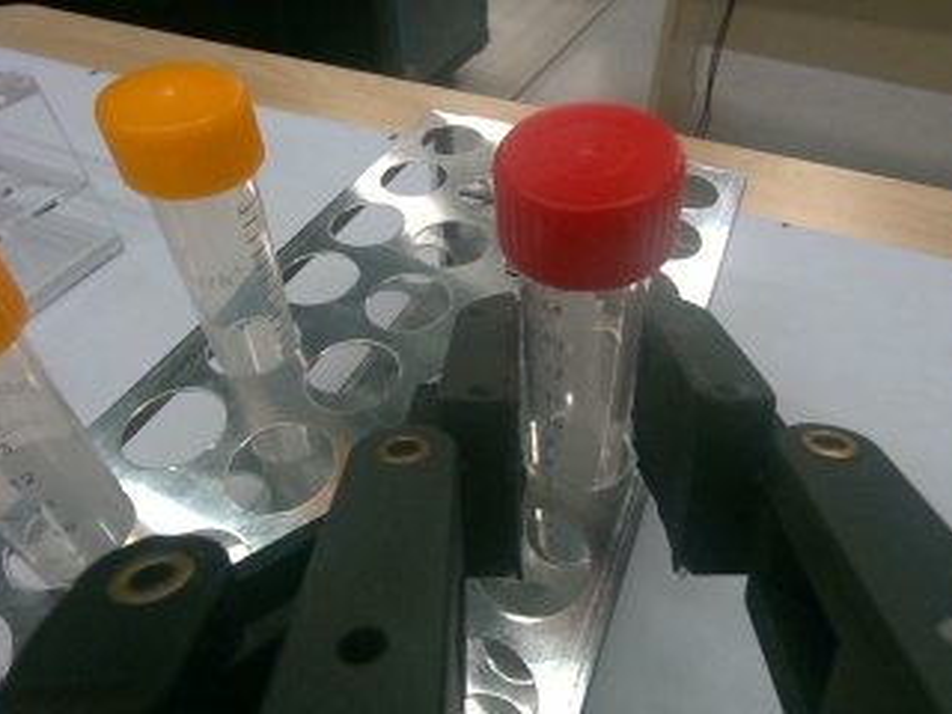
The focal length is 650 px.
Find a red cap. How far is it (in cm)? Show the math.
Location: (587, 162)
Edge pixels: (589, 105), (589, 290)
Span in pixels = 290 - 105 = 185 px
Actual span ≈ 1.9 cm
Distance = focal length × actual span / span in pixels = 650 × 1.9 / 185 = 6.7 cm
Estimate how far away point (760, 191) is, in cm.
35.2
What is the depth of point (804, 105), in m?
1.923
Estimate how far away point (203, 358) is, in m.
0.121
